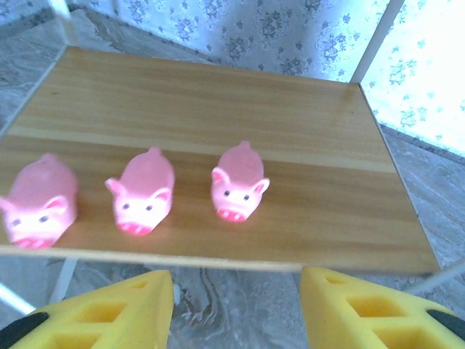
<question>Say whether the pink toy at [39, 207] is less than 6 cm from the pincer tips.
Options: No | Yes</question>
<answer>No</answer>
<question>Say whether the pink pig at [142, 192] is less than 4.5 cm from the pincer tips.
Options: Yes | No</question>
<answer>No</answer>
